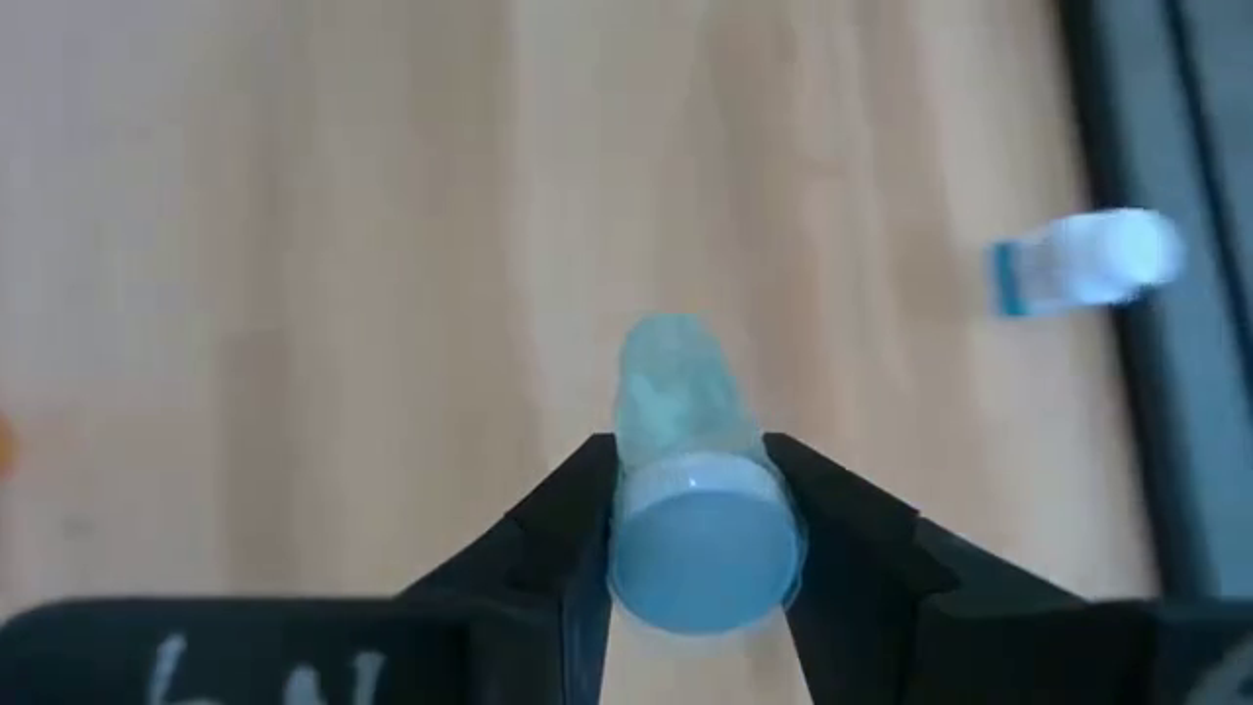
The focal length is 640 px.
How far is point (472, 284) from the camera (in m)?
0.300
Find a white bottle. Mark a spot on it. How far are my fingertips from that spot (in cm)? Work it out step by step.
Where the fingertips would meet: at (688, 457), depth ≈ 10.9 cm
White bottle: at (1099, 255), depth ≈ 32.1 cm
Forward = object depth - fingertip depth = 32.1 - 10.9 = 21.2 cm
Right of the fingertips ≈ 23.0 cm
Down from the fingertips ≈ -6.5 cm
Total distance = √(forward² + right² + down²) = √(21.2² + 23.0² + (-6.5)²) = 31.9 cm
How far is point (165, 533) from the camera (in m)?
0.309
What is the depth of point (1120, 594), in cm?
39.2
